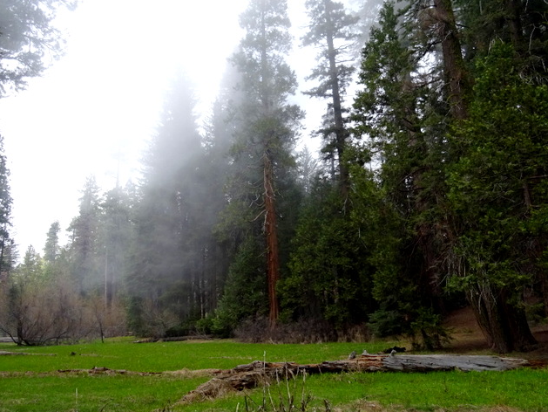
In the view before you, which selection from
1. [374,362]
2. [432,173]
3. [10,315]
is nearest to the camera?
[374,362]

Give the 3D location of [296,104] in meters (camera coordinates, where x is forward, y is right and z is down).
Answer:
(28.78, 1.58, -7.06)

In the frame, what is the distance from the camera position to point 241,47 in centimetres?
3103

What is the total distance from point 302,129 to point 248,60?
635cm

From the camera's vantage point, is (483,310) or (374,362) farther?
(483,310)

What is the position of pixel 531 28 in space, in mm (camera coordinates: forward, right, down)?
(12553, 7900, -5452)

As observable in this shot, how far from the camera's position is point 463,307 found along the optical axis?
24836 mm

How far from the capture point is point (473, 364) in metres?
9.07

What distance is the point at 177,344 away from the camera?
25.8 meters

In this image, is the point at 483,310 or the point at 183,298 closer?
the point at 483,310

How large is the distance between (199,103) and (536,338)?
37.5 meters

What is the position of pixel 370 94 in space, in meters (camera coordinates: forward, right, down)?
(13.61, 3.18, -3.66)

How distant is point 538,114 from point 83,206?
212 feet

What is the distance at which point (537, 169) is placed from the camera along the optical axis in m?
9.33

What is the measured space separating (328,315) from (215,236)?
49.2 feet

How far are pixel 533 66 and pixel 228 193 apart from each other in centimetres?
2042

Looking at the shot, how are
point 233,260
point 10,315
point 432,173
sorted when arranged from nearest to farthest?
1. point 432,173
2. point 10,315
3. point 233,260

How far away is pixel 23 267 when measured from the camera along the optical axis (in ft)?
228

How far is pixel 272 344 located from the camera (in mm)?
22032

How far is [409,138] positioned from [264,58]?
19.7 m

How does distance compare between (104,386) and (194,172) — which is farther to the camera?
(194,172)

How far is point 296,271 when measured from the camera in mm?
23904

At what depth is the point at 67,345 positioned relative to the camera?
26.9 m
